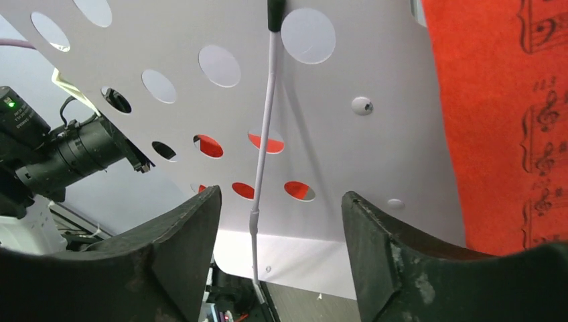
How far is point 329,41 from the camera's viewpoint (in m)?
0.100

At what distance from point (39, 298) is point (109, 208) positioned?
32.13 inches

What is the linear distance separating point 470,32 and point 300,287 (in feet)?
0.596

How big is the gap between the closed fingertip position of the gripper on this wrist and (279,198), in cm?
4.0

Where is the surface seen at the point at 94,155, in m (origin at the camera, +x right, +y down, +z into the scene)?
(-0.220, -0.008, 0.331)

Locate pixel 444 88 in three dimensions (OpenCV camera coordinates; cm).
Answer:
(4.5, -2.1, 8.1)

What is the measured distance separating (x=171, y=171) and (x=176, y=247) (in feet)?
0.444

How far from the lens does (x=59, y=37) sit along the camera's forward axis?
15.0 centimetres

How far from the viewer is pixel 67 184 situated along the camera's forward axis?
337 millimetres

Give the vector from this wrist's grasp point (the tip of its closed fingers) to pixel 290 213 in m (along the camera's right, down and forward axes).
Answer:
(0.006, 0.019, 0.050)

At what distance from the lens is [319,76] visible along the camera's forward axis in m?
0.112

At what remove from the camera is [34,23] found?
0.144 m

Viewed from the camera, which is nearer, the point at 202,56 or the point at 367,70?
the point at 367,70

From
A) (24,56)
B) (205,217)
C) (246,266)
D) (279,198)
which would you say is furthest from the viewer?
(24,56)

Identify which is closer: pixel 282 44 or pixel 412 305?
pixel 412 305

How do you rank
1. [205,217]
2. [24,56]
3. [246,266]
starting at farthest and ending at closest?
1. [24,56]
2. [246,266]
3. [205,217]

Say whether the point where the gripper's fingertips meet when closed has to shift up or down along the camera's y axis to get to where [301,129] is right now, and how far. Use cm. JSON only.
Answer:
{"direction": "up", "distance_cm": 3.2}

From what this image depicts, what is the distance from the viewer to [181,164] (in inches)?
7.90

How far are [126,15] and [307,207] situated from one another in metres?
0.138

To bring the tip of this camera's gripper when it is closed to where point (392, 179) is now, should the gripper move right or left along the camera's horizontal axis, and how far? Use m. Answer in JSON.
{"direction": "right", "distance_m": 0.055}

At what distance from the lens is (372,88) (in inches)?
4.24

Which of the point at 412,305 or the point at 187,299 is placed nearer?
the point at 412,305

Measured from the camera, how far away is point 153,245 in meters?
0.076

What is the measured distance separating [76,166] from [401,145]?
1.164ft

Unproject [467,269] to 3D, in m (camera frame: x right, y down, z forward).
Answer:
(0.030, 0.018, 0.047)

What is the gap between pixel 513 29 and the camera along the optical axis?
0.068 meters

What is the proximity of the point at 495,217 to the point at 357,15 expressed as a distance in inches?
3.23
